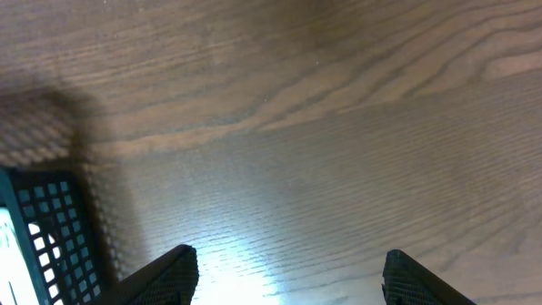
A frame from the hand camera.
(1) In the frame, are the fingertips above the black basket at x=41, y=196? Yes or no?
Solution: no
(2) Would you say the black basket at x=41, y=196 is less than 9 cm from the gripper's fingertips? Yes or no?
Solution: no
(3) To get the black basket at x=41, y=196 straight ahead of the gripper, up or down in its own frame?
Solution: down
